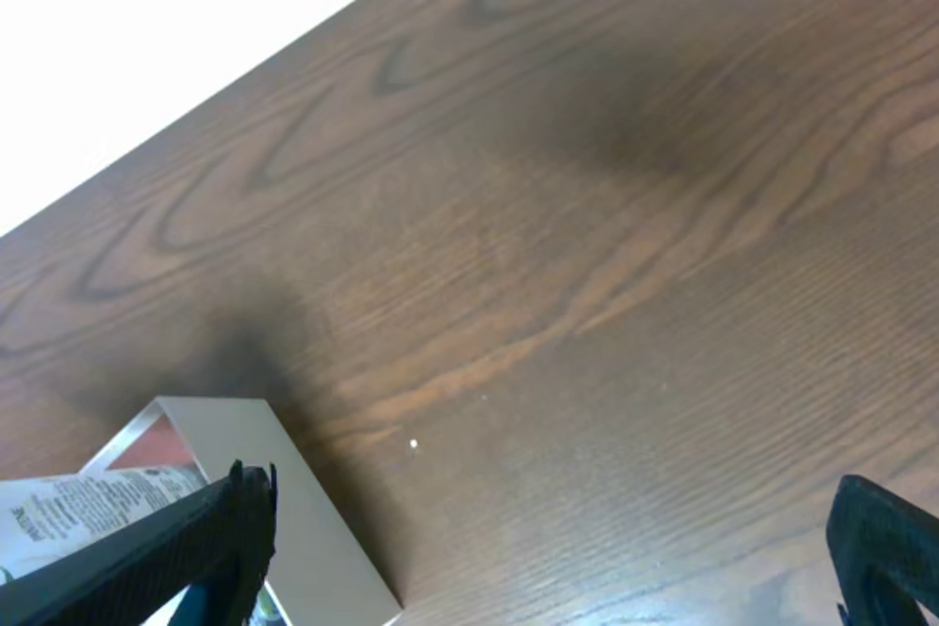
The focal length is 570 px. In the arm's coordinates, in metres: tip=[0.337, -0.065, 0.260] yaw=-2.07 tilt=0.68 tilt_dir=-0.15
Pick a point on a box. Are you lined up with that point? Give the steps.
Box: pixel (324, 583)
Where the gripper would land, going straight down: (666, 453)
Gap right in the image ≈ -0.200 m
Gap up in the image ≈ -0.080 m
Image right, in the arm's axes = (cos(yaw), sin(yaw)) = (cos(-2.07), sin(-2.07)) = (-0.479, -0.878)
Image up, in the arm's axes = (-sin(yaw), cos(yaw)) = (0.878, -0.479)
Move = gap right * image right + gap up * image up = -0.200 * (-0.479, -0.878) + (-0.080) * (0.878, -0.479) = (0.026, 0.214) m
New position = tip + move = (0.337, -0.065) + (0.026, 0.214) = (0.363, 0.149) m
Length of the move = sqrt(0.026^2 + 0.214^2) = 0.216 m
Lined up (within 0.02 m)? 0.216 >= 0.02, so no
